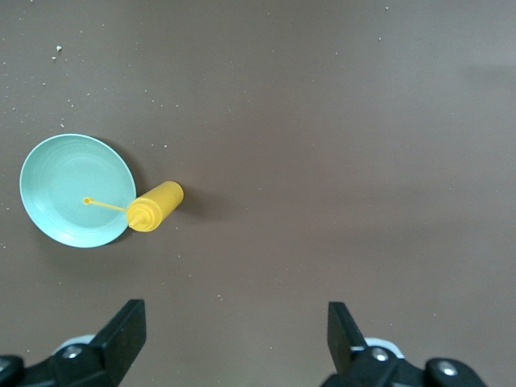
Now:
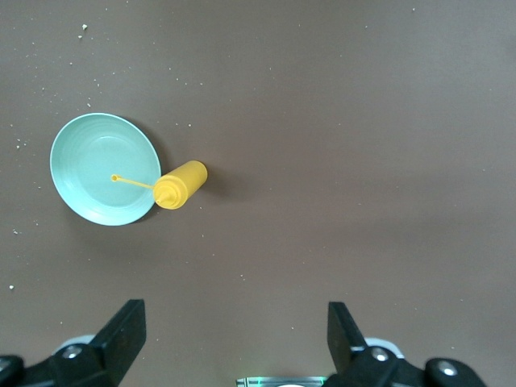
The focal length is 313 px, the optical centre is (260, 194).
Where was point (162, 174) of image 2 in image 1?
[137, 195]
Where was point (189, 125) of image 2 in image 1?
[165, 146]
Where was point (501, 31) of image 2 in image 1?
[459, 60]
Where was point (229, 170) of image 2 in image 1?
[205, 190]
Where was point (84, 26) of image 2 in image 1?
[58, 47]
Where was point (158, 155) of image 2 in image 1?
[133, 175]
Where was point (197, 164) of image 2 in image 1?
[172, 184]
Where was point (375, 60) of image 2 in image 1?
[345, 85]
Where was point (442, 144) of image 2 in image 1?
[410, 164]
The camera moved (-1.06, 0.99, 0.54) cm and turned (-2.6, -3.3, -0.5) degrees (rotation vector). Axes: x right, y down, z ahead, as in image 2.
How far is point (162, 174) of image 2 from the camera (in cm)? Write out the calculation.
Match in image 1: (137, 195)
Lens distortion: small
With the camera's turn undone = (137, 195) rotated by (2.6, 3.3, 0.5) degrees = (157, 180)
Shift in y = 180 − 174 = 6 px, too small to triangulate
Depth ≈ 56.0 cm
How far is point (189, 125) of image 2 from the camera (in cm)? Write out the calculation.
Match in image 1: (165, 146)
Lens distortion: small
With the camera's turn undone = (165, 146) rotated by (2.6, 3.3, 0.5) degrees = (184, 131)
Shift in y = 131 − 125 = 6 px, too small to triangulate
Depth ≈ 53.4 cm
